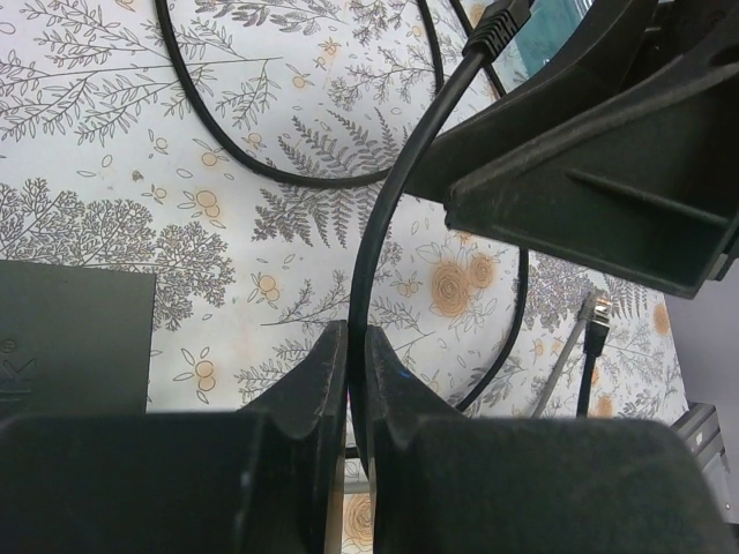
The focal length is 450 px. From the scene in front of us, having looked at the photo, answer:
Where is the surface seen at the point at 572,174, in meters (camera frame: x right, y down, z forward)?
(0.058, -0.029, 0.123)

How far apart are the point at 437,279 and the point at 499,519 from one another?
1.071 feet

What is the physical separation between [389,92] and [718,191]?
0.26m

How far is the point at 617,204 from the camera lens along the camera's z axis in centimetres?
13.1

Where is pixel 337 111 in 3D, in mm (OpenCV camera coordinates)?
(-16, -120, 318)

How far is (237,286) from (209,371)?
50 mm

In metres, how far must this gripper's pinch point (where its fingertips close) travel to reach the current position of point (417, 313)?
0.19

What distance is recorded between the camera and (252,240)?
0.889ft

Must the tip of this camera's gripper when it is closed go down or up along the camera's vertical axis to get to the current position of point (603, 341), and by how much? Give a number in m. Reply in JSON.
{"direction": "down", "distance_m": 0.045}

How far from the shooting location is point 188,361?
24.3cm

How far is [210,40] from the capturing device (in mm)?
272

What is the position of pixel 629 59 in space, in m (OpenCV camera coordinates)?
(0.097, -0.080, 0.161)

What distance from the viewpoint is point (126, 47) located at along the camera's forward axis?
0.800ft

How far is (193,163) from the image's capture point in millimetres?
257

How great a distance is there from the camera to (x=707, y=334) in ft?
1.93

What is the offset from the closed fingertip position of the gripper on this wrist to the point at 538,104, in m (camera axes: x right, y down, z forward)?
(0.064, -0.080, 0.008)

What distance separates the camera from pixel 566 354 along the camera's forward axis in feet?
1.41

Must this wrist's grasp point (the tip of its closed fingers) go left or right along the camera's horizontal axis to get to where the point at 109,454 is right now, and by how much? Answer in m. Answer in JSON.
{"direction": "left", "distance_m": 0.017}

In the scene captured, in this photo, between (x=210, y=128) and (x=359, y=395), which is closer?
(x=359, y=395)

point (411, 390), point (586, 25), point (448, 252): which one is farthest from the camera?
point (448, 252)

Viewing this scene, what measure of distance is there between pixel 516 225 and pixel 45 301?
18.9 cm

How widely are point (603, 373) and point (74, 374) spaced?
47.1cm

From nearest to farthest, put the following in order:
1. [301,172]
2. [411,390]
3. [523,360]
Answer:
[411,390], [301,172], [523,360]

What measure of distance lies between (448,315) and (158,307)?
21.1 cm

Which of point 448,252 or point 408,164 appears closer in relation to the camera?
point 408,164

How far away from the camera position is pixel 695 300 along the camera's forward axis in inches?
23.07
